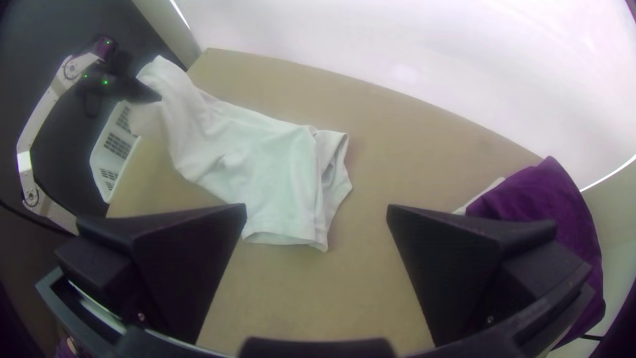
Which has the lower depth value, the spot at pixel (x=258, y=144) or the spot at pixel (x=243, y=257)? Answer in a sentence. The spot at pixel (x=243, y=257) is the nearer one.
From where this photo was taken, how far away is the spot at pixel (x=293, y=52) (centimetres)? Answer in a sentence. It's about 74.2 centimeters away.
Could you estimate how far the spot at pixel (x=244, y=82) is from the camera (centimetres)? Answer in a sentence. I'd say 57.6 centimeters.
